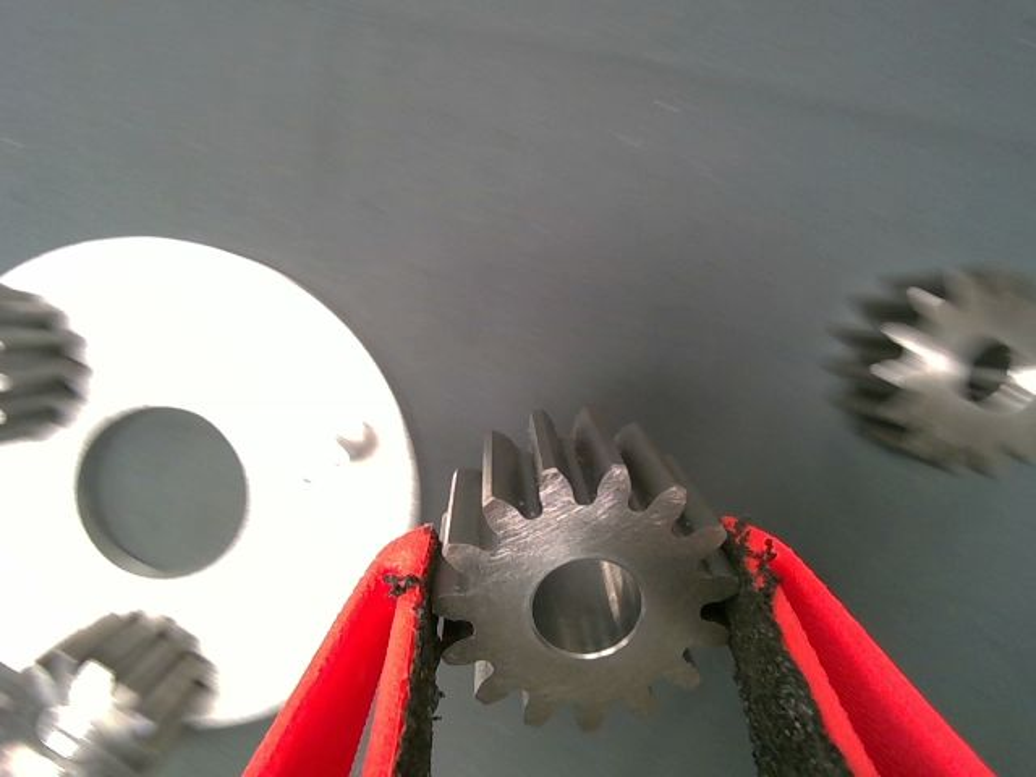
<question>Does the small grey steel toothed gear at <559, 619> fit in 2.9 inches of space side to side? (Y/N)</question>
<answer>Y</answer>
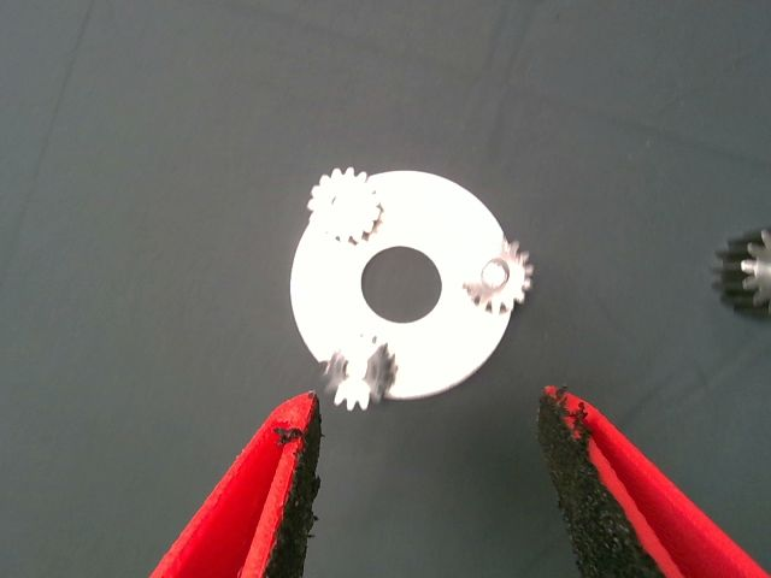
<question>Does the smaller gear at <359, 373> fit in 4 inches of space side to side? (Y/N)</question>
<answer>Y</answer>
